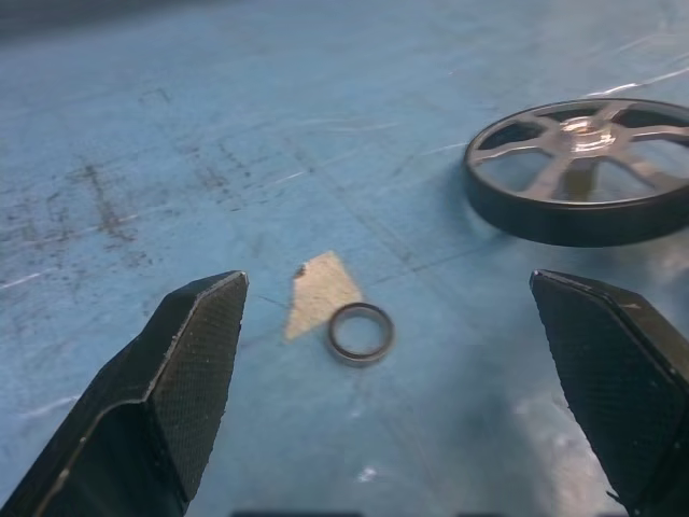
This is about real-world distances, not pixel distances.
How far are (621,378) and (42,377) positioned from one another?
0.151 meters

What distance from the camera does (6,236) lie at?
17.0cm

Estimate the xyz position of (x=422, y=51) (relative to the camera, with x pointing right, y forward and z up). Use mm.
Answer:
(50, 274, 138)

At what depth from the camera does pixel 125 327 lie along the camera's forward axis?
0.140 m

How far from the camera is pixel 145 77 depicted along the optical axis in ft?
0.863

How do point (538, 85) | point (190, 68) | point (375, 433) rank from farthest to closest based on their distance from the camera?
point (190, 68), point (538, 85), point (375, 433)

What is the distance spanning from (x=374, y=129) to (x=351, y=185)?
0.151ft

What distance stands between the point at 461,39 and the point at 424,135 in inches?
4.99

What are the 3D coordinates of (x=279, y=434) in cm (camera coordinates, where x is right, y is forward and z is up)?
(-1.8, 11.5, -4.7)

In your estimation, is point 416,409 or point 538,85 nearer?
point 416,409

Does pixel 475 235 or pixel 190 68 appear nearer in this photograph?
pixel 475 235

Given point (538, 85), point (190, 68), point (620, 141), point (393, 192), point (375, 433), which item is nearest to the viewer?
point (375, 433)

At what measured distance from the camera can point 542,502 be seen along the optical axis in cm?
10.1

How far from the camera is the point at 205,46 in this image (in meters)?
0.292

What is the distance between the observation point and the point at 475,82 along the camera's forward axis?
244 mm

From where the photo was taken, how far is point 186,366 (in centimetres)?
7.1

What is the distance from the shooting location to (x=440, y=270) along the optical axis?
0.150 metres

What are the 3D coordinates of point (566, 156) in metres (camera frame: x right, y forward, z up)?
(0.078, 0.147, 0.037)

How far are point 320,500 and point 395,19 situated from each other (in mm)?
321

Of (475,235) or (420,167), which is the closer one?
(475,235)

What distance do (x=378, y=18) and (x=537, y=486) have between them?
32.0 cm

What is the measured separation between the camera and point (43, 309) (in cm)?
14.6

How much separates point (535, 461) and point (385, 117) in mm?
170
